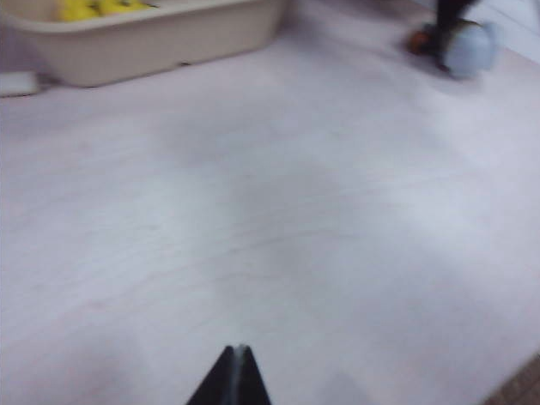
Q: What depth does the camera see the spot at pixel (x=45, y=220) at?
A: Close to 18.1 cm.
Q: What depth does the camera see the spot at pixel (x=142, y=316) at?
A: Close to 15.8 cm.
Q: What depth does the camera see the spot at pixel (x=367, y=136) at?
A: Close to 23.2 cm.
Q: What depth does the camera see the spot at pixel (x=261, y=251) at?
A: Close to 18.0 cm.
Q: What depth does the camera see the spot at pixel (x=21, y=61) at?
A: Close to 24.6 cm.
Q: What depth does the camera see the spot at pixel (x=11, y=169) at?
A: Close to 19.6 cm.
